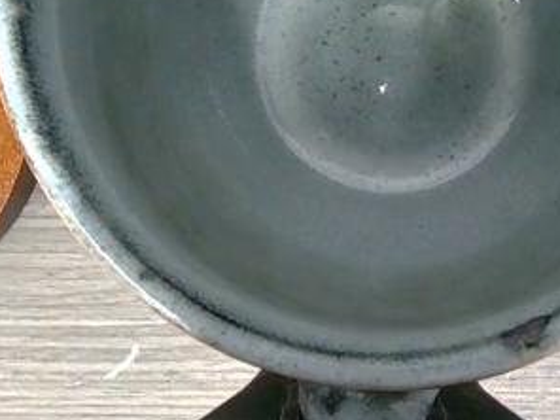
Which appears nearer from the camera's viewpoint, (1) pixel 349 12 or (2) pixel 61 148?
(2) pixel 61 148

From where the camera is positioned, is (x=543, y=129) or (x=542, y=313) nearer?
(x=542, y=313)

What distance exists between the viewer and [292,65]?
0.117 meters

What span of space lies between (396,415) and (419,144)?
43 mm

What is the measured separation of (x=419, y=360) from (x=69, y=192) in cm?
3.9

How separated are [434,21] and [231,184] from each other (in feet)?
0.132

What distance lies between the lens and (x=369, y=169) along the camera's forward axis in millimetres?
116

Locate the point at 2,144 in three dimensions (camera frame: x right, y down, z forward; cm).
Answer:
(-6.0, -1.4, 17.4)

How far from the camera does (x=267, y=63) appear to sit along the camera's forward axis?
4.59 inches

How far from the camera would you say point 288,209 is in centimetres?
10.9

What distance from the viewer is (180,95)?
0.104 m

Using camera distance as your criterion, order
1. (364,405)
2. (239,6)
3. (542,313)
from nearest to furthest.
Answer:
(542,313), (364,405), (239,6)

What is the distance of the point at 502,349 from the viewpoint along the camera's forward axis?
7.2 cm

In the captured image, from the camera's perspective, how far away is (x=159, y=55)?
101mm

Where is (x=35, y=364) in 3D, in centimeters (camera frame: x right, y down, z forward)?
(-6.0, 3.9, 19.2)

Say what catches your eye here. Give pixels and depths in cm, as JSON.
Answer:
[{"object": "grey-green cup", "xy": [388, 57], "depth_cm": 11.5}]

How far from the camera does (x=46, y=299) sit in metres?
0.189

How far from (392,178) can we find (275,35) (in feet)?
0.093
